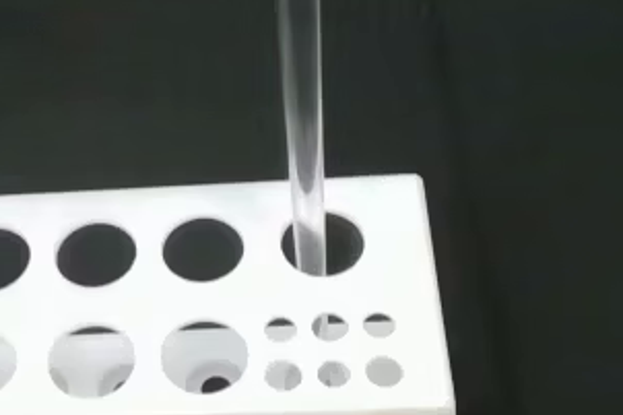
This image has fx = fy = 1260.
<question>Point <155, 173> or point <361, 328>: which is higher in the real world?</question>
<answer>point <361, 328></answer>
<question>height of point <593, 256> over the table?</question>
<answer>about 0.000 m</answer>
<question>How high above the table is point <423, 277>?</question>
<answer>about 0.086 m</answer>
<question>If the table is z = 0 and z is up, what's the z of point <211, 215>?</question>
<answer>about 0.085 m</answer>
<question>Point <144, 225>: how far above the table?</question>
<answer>about 0.086 m</answer>
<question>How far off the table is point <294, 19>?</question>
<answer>about 0.189 m</answer>
